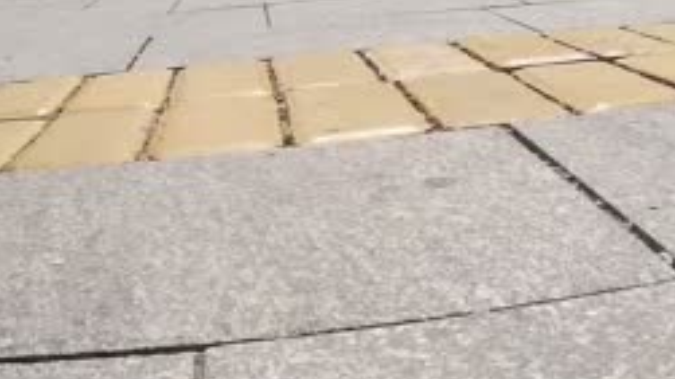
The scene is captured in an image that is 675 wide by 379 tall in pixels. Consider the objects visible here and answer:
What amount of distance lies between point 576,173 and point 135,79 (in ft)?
5.44

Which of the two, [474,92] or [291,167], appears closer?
[291,167]

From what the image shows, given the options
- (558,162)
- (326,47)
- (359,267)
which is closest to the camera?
(359,267)

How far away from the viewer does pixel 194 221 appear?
1.69 m

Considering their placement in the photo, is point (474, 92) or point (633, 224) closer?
point (633, 224)

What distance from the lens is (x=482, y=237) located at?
1.51m

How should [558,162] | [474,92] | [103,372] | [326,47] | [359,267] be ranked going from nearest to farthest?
[103,372] < [359,267] < [558,162] < [474,92] < [326,47]

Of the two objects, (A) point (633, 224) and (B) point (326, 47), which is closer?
(A) point (633, 224)

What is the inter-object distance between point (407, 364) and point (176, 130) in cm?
128

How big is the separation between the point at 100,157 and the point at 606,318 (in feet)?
4.03

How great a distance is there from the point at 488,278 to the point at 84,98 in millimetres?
1732

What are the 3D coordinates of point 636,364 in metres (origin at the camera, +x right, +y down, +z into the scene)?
(0.31, 0.18, 1.12)

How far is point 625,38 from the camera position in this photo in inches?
121

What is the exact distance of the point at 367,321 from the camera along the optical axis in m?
1.26

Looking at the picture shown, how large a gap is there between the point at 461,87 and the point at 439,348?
141 cm

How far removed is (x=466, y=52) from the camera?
3.03 meters

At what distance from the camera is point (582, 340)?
3.87 feet

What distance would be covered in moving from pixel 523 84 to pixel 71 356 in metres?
1.51

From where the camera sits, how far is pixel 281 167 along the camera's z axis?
1.93 meters

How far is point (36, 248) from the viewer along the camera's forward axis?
1.63 meters

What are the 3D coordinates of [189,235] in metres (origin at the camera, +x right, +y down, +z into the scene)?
(-0.22, 0.07, 1.63)

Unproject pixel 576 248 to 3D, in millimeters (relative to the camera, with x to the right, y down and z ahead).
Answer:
(324, 79, 1431)

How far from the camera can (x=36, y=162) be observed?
84.6 inches
